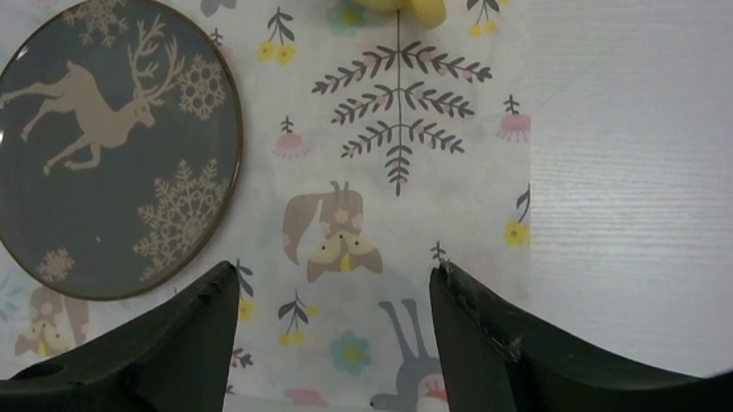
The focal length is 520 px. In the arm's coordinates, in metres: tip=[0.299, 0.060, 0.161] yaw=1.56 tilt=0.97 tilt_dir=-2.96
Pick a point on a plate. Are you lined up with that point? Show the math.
Plate: at (111, 136)
Where the gripper would land if lowered vertically: (413, 257)
Error right in the picture ≈ -0.213 m
Error up in the picture ≈ 0.089 m
Picture right, in the arm's axes = (cos(yaw), sin(yaw)) = (cos(1.56), sin(1.56)) = (0.011, 1.000)
Picture up, in the arm's axes = (-sin(yaw), cos(yaw)) = (-1.000, 0.011)
Move = error right * picture right + error up * picture up = -0.213 * (0.011, 1.000) + 0.089 * (-1.000, 0.011) = (-0.091, -0.212) m
New position = tip + move = (0.299, 0.060) + (-0.091, -0.212) = (0.208, -0.152) m
Length of the move = sqrt((-0.091)^2 + (-0.212)^2) = 0.231 m
Lined up (within 0.02 m)? 0.231 >= 0.02, so no
